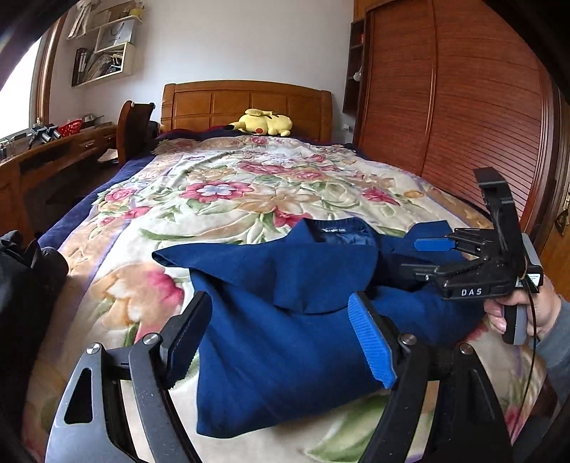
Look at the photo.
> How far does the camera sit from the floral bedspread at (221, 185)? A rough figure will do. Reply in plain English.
The distance between the lens and the floral bedspread at (221, 185) is 62cm.
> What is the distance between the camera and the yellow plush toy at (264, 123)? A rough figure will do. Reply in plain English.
The yellow plush toy at (264, 123) sits 139cm from the camera.
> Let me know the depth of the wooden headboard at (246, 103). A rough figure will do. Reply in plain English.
The camera is separated from the wooden headboard at (246, 103) by 146cm.
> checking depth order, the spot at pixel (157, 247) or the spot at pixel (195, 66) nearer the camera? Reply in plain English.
For the spot at pixel (157, 247) versus the spot at pixel (195, 66), closer to the camera is the spot at pixel (157, 247).
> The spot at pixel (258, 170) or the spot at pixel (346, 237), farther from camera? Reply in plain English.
As for the spot at pixel (258, 170) and the spot at pixel (346, 237), the farther away is the spot at pixel (258, 170).
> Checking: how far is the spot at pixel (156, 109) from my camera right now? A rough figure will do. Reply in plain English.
The distance between the lens and the spot at pixel (156, 109) is 134cm.
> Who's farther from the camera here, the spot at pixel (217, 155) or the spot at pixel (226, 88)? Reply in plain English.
Of the spot at pixel (217, 155) and the spot at pixel (226, 88), the one farther from the camera is the spot at pixel (226, 88).
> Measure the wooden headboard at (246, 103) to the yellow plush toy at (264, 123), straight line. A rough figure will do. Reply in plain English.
The distance of the wooden headboard at (246, 103) from the yellow plush toy at (264, 123) is about 29cm.
